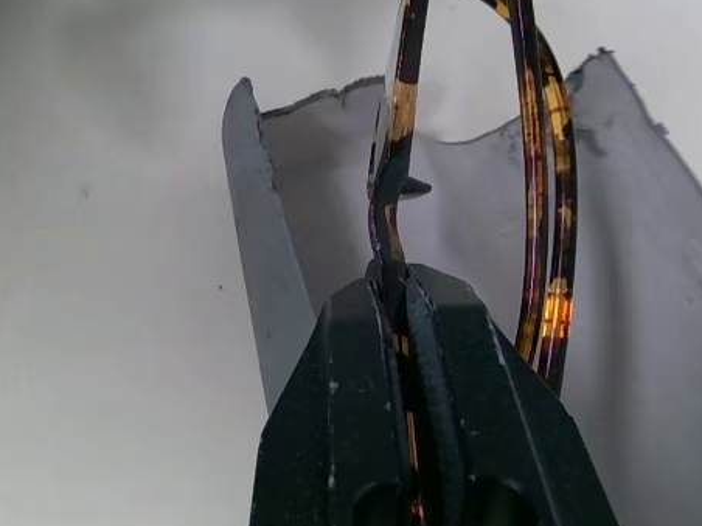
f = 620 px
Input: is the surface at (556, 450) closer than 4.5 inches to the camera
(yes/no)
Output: Yes.
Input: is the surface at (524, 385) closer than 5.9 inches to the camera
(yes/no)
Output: Yes.
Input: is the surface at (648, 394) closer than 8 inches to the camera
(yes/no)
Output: Yes.
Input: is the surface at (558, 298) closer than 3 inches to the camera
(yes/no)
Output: No.
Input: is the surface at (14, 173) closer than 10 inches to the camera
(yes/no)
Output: Yes.
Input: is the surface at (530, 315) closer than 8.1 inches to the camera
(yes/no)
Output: Yes.
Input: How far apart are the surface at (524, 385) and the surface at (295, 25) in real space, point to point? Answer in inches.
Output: 7.7 inches.
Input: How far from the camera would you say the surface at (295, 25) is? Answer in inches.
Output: 9.0 inches.
